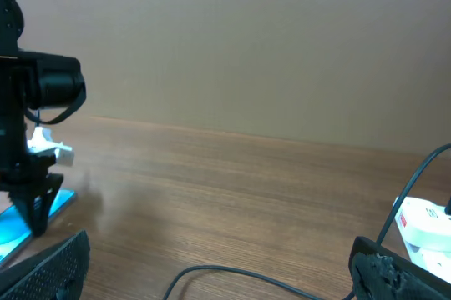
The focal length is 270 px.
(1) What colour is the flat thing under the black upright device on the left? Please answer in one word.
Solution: Blue
(2) Figure out whether the spot located at (435, 237) lies left or right of the hand.
Solution: right
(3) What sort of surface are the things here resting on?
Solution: They are resting on a brown surface with a wood grain.
(4) Ignoring left-right and up-down, how far ahead of the fingers along the gripper's axis is the spot located at (435, 237) in cm?
Solution: 15.0
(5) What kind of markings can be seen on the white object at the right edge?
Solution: Small red markings
